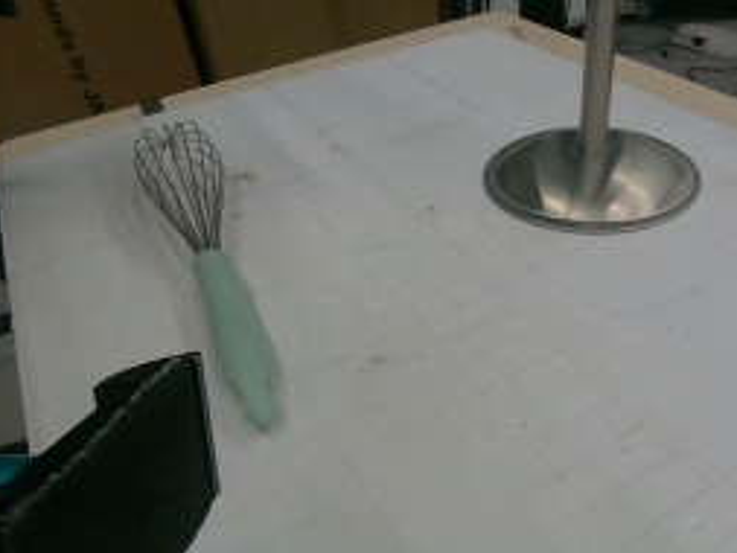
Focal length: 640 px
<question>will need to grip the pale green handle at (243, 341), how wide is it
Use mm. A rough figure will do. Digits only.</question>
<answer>25</answer>
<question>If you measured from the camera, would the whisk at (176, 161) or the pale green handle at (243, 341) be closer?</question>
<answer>pale green handle</answer>
